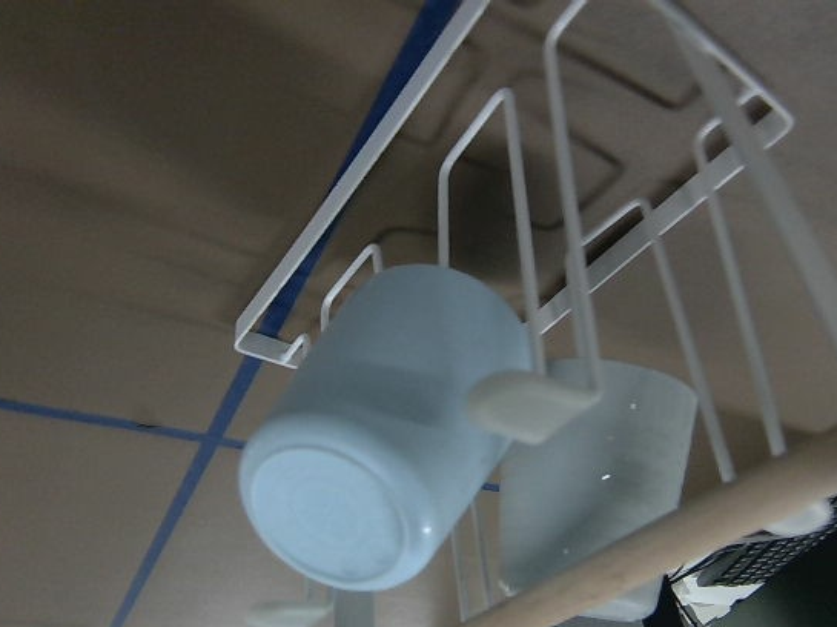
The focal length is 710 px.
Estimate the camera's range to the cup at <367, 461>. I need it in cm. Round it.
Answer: 18
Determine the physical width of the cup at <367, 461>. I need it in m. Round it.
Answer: 0.06
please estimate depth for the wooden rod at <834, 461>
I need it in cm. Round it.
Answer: 15
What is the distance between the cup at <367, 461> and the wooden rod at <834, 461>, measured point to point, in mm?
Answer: 103
